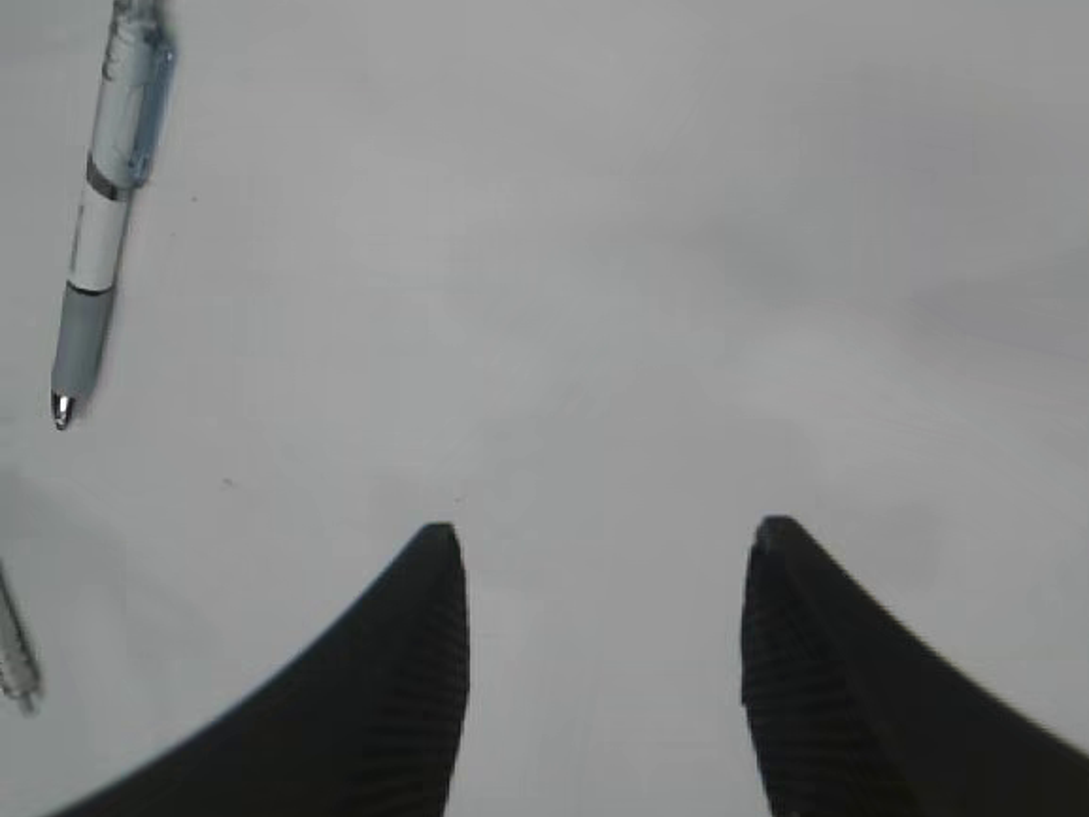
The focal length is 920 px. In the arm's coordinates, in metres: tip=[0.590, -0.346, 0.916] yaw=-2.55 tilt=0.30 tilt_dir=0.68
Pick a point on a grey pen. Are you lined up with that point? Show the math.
Grey pen: pixel (19, 670)
Where the gripper would land: (738, 248)
Offset right in the image ≈ -0.255 m
Offset up in the image ≈ -0.188 m
Image right, in the arm's axes = (cos(yaw), sin(yaw)) = (cos(-2.55), sin(-2.55)) = (-0.830, -0.558)
Image up, in the arm's axes = (-sin(yaw), cos(yaw)) = (0.558, -0.830)
Move = offset right × image right + offset up × image up = -0.255 × (-0.830, -0.558) + (-0.188) × (0.558, -0.830) = (0.107, 0.298) m
New position = tip + move = (0.590, -0.346) + (0.107, 0.298) = (0.697, -0.048) m
Length of the move = √(0.107² + 0.298²) = 0.317 m
Lined up (within 0.02 m)? 0.317 ≥ 0.02, so no
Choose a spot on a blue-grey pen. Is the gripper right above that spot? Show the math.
Blue-grey pen: pixel (123, 129)
Where the gripper would land: (738, 248)
Offset right in the image ≈ -0.168 m
Offset up in the image ≈ 0.019 m
Image right, in the arm's axes = (cos(yaw), sin(yaw)) = (cos(-2.55), sin(-2.55)) = (-0.830, -0.558)
Image up, in the arm's axes = (-sin(yaw), cos(yaw)) = (0.558, -0.830)
Move = offset right × image right + offset up × image up = -0.168 × (-0.830, -0.558) + 0.019 × (0.558, -0.830) = (0.150, 0.078) m
New position = tip + move = (0.590, -0.346) + (0.150, 0.078) = (0.740, -0.268) m
Length of the move = √(0.150² + 0.078²) = 0.169 m
Lined up (within 0.02 m)? 0.169 ≥ 0.02, so no
